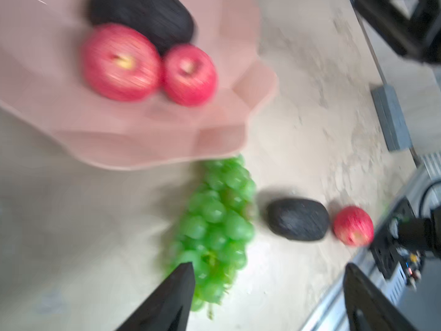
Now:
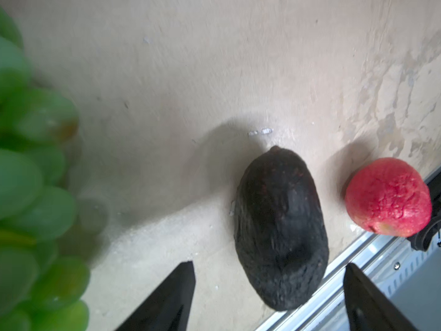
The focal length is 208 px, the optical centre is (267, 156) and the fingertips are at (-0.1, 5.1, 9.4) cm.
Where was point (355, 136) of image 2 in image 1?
[330, 198]
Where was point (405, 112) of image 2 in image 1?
[350, 188]
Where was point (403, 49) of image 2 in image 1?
[340, 160]
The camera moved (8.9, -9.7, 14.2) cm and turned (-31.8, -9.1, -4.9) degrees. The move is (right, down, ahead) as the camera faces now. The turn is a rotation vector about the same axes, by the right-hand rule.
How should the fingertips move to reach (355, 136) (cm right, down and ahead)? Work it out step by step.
Match in image 1: (330, 198)
Lens distortion: small, but non-square pixels can throw off triangulation
Depth ≈ 17.3 cm
Right of the camera = (x - centre x) × depth / focal length = (355 - 267) × 17.3 / 208 = 7.3 cm
Down from the camera = (y - centre y) × depth / focal length = (136 - 156) × 17.3 / 208 = -1.7 cm
Offset = (right, down, depth) - fingertips = (7.3, -1.7, 17.3) - (-0.1, 5.1, 9.4) = (7.4, -6.8, 7.9) cm
Between the fingers? no
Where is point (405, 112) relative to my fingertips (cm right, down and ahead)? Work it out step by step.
Match in image 1: (350, 188)
Lens distortion: small, but non-square pixels can throw off triangulation
Depth ≈ 19.3 cm
Right of the camera ≈ 12.8 cm
Down from the camera ≈ -3.9 cm
Offset = (right, down, depth) - fingertips = (12.8, -3.9, 19.3) - (-0.1, 5.1, 9.4) = (12.9, -9.0, 9.9) cm
Between the fingers? no
